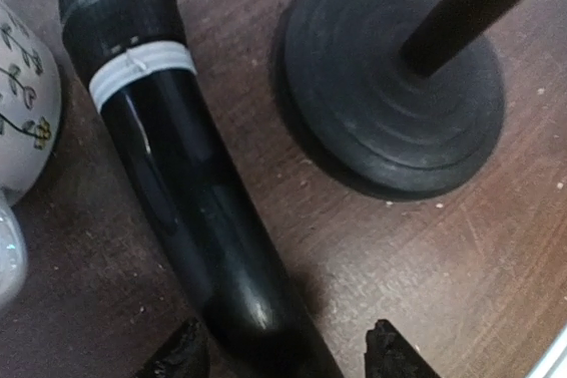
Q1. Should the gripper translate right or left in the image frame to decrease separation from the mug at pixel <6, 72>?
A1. left

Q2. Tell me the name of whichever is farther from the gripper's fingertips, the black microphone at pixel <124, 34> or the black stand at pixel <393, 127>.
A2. the black microphone

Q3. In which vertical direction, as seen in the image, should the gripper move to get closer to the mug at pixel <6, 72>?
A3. up

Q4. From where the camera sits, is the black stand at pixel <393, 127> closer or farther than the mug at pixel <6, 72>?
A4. farther

